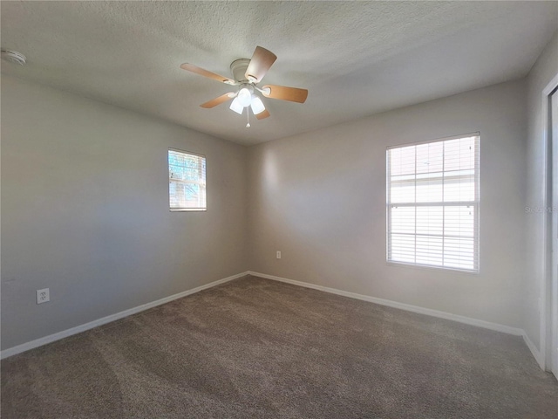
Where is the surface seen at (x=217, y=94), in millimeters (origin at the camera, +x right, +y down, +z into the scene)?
(-647, -1206, 2400)

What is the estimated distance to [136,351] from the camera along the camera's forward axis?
203cm

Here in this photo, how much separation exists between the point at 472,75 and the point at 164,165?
3.58m

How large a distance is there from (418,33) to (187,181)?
3.10 m

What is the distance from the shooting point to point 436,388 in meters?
1.59

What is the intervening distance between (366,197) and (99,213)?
10.6 feet

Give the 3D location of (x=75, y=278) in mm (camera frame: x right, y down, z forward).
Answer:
(-2107, 717, 2361)

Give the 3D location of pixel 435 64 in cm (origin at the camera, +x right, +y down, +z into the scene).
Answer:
(134, -124, 195)

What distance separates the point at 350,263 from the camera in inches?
128

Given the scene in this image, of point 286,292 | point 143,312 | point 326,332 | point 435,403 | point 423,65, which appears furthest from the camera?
point 286,292

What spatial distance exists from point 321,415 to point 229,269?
9.60ft

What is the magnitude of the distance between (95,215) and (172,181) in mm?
1008

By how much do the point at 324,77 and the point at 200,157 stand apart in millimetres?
2266

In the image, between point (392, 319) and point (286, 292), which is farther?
point (286, 292)

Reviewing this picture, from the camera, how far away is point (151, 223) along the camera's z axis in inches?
117

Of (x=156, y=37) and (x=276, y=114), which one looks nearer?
(x=156, y=37)

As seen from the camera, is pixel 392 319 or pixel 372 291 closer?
pixel 392 319

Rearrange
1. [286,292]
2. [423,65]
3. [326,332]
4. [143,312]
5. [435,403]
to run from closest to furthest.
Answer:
1. [435,403]
2. [423,65]
3. [326,332]
4. [143,312]
5. [286,292]

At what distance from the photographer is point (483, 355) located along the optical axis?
1.93 metres

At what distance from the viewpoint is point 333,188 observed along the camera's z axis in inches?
134

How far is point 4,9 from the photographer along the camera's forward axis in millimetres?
1367

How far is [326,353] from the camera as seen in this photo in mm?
1984

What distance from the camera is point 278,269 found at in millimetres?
4055
